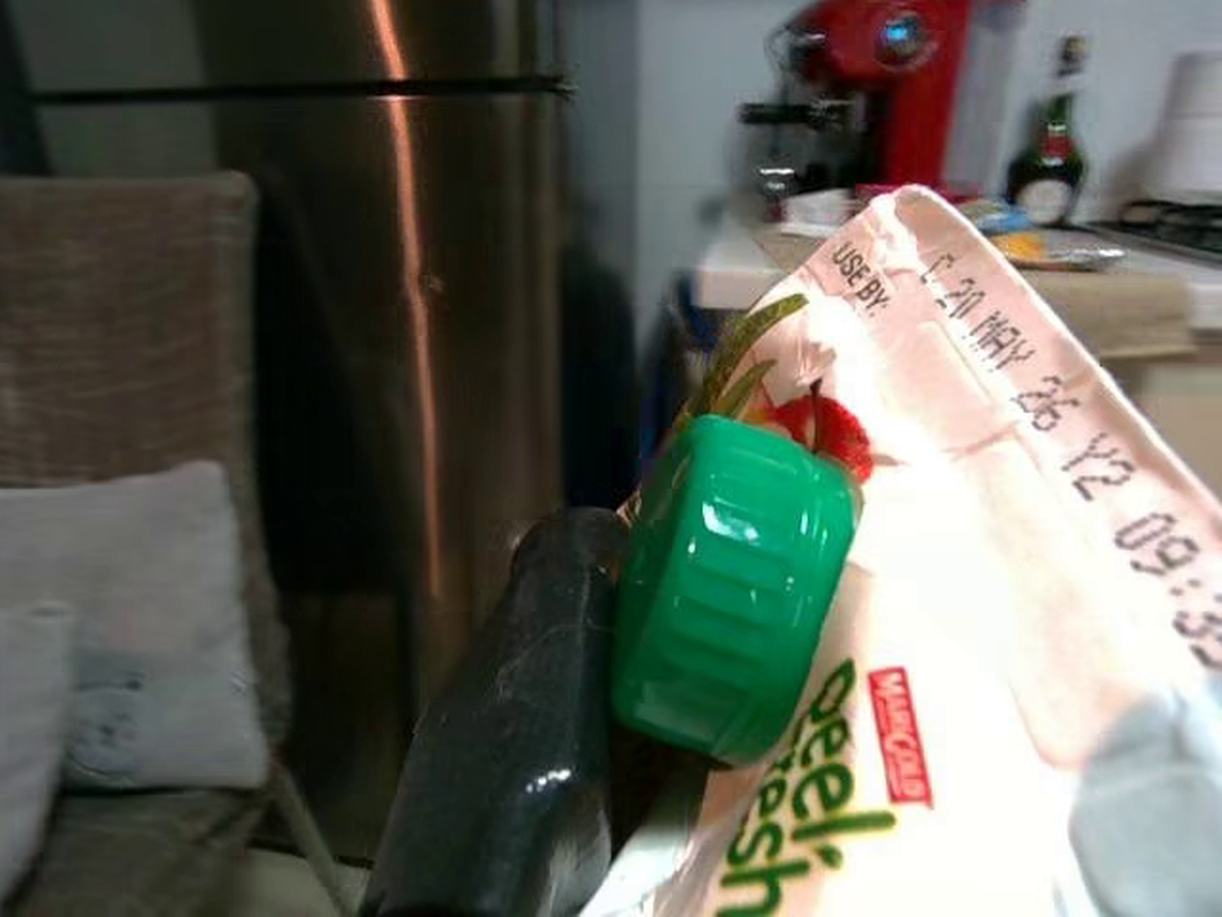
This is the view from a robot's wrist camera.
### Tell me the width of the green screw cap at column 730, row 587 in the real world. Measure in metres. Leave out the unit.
0.018

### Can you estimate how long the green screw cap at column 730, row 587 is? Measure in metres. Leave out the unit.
0.028

